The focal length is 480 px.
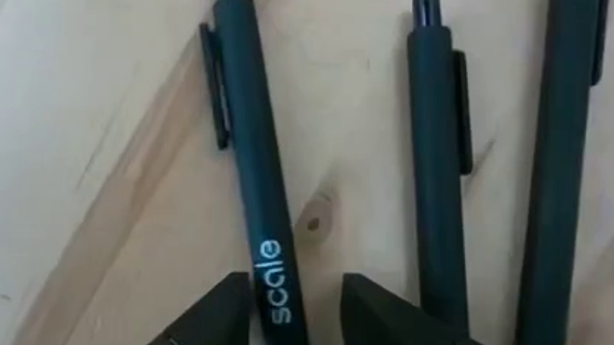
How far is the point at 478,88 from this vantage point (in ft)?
0.38

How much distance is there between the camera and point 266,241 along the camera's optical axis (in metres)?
0.10

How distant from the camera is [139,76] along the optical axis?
0.348ft

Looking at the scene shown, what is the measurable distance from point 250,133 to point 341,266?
0.116ft

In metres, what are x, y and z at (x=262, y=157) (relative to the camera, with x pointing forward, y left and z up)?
(0.099, 0.010, 0.003)

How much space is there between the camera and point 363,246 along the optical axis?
0.351 feet

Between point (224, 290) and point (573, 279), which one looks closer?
point (224, 290)

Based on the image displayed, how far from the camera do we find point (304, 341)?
0.315 feet

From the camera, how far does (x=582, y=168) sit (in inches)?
4.39

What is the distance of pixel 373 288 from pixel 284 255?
1.9cm

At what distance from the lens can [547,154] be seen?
111 mm

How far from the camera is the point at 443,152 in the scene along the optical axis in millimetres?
104

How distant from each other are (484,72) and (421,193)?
3.4 cm

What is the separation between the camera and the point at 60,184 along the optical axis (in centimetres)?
10.0

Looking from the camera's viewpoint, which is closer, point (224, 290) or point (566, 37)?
point (224, 290)

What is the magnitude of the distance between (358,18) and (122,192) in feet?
0.22

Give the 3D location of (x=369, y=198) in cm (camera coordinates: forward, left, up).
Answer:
(10.9, -1.4, -0.6)

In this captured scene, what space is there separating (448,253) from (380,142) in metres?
0.03

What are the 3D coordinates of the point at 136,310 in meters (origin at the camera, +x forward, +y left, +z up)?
(0.098, 0.037, -0.030)

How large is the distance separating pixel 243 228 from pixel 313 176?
2.0cm

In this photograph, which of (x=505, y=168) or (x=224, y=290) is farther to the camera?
(x=505, y=168)
